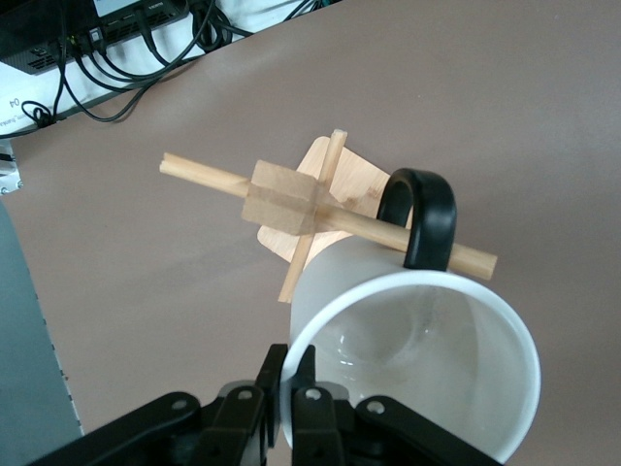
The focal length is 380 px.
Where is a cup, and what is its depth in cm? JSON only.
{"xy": [423, 337], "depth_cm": 21.3}
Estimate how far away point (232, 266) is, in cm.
51.2
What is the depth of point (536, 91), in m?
0.445
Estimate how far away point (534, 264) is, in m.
0.455
